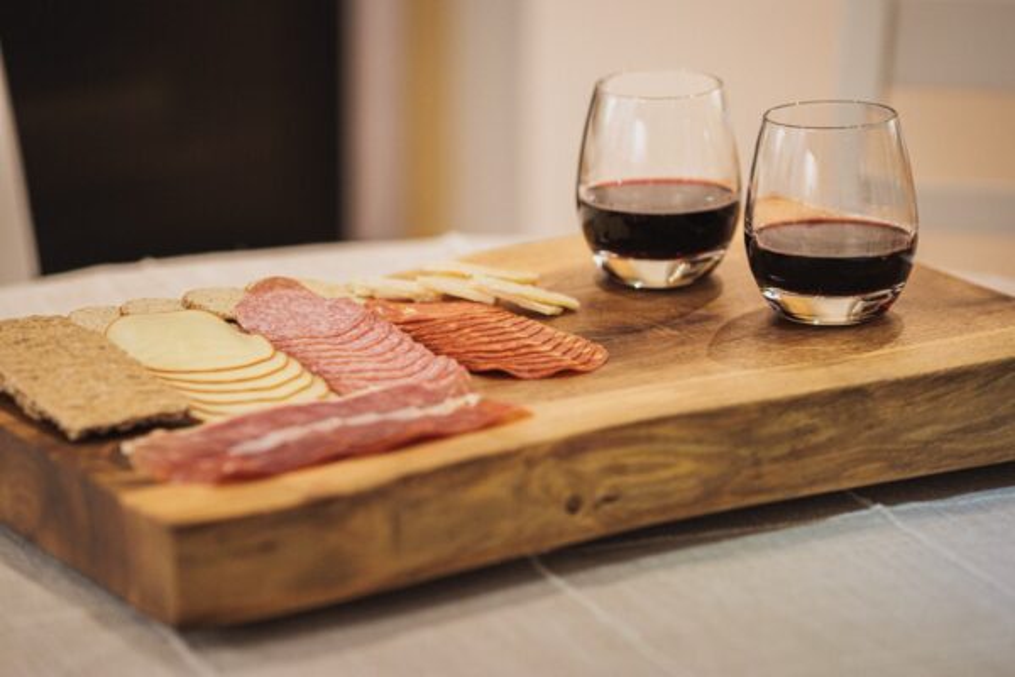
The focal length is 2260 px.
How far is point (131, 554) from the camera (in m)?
1.03
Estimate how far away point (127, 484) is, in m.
1.03
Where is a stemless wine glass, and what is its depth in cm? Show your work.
Position in the image: (831, 212)
Edge pixels: (829, 324), (831, 102)
Apparent span = sqrt((831 - 829)^2 + (324 - 102)^2) = 222 px
Real span: about 12.1 cm
Depth = focal length * real span / apparent span = 2260 * 12.1 / 222 = 123.2 cm
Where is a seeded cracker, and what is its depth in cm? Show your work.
Position in the image: (151, 305)
Edge pixels: (120, 308), (181, 303)
Apparent span = sqrt((181 - 120)^2 + (308 - 303)^2) = 61 px
Real span: about 3.4 cm
Depth = focal length * real span / apparent span = 2260 * 3.4 / 61 = 126.0 cm
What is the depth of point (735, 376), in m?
1.16
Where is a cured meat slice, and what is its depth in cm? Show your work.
Position in the image: (317, 434)
Edge pixels: (131, 461), (523, 410)
Apparent span = sqrt((523 - 131)^2 + (461 - 410)^2) = 395 px
Real span: about 18.6 cm
Depth = focal length * real span / apparent span = 2260 * 18.6 / 395 = 106.4 cm
